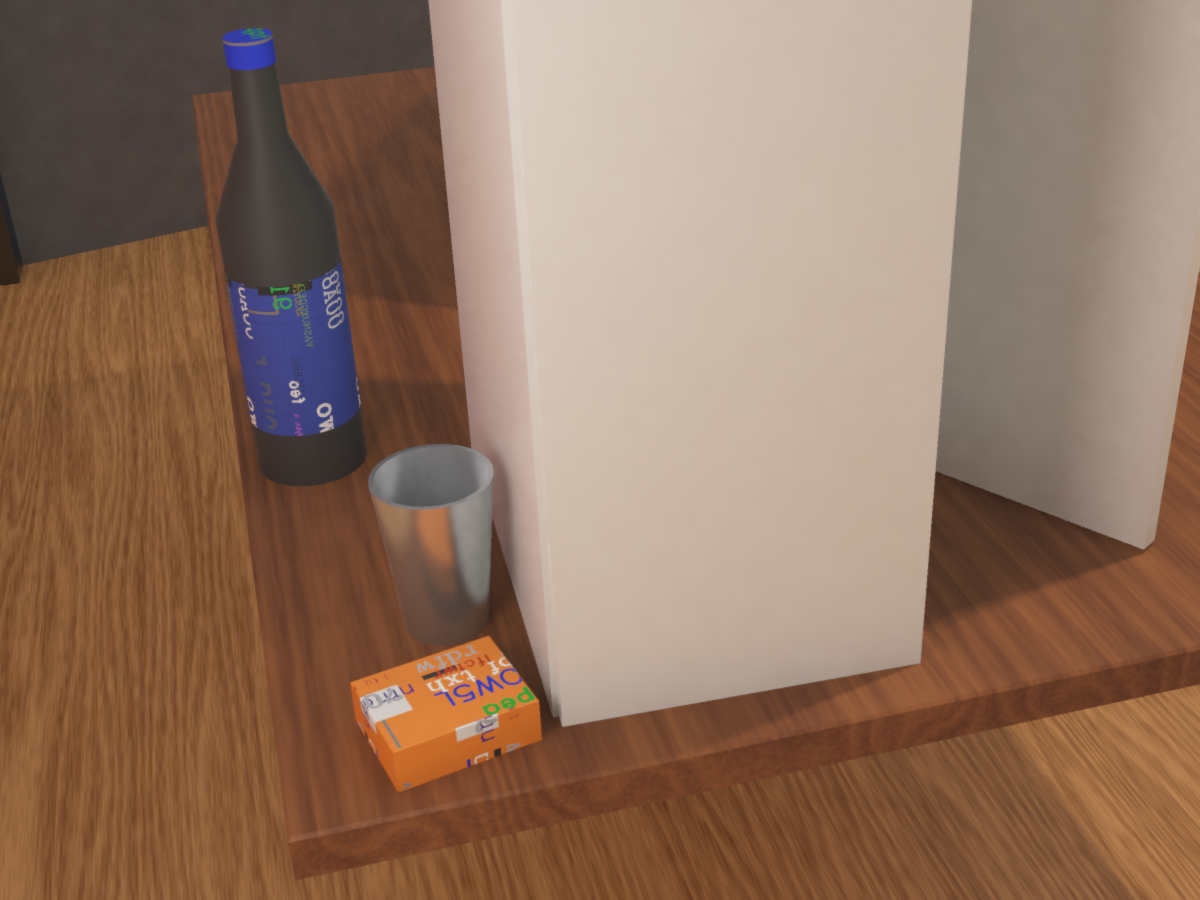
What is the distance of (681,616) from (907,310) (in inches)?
7.89

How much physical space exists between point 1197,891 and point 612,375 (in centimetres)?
113.2

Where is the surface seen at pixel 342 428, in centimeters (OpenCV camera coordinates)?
(-17.5, -1.5, 107.8)

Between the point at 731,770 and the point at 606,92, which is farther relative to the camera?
the point at 731,770

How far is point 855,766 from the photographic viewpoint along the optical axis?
177.1 centimetres

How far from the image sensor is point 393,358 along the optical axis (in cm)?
124.7

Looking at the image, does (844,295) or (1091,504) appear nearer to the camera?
(844,295)

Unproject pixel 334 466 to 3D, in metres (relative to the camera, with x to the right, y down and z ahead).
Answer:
(-0.182, 0.011, 1.086)

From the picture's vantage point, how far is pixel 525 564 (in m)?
0.889

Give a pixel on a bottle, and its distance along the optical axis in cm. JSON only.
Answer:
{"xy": [285, 286], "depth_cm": 101.1}

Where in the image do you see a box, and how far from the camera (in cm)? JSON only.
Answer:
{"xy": [445, 712], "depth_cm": 83.0}

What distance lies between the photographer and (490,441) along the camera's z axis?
3.219ft

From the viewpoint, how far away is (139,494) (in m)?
2.337

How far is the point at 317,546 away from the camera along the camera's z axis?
40.21 inches

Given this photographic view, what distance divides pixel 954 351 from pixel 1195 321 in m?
0.337

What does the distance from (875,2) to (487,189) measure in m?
0.221

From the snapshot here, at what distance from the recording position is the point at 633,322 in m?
0.747

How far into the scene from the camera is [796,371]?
0.780m

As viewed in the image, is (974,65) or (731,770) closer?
(731,770)
